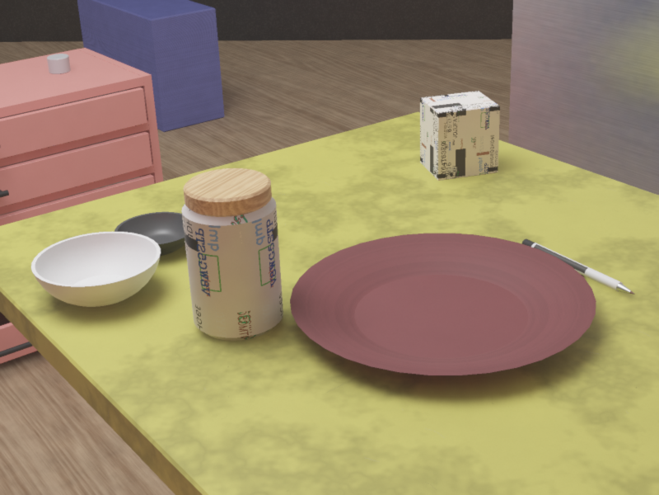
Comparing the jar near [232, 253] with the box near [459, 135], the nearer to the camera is the jar.
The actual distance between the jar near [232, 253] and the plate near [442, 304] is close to 19 centimeters.
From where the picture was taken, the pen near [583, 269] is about 91 centimeters away.
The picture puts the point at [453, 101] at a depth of 114 centimeters.
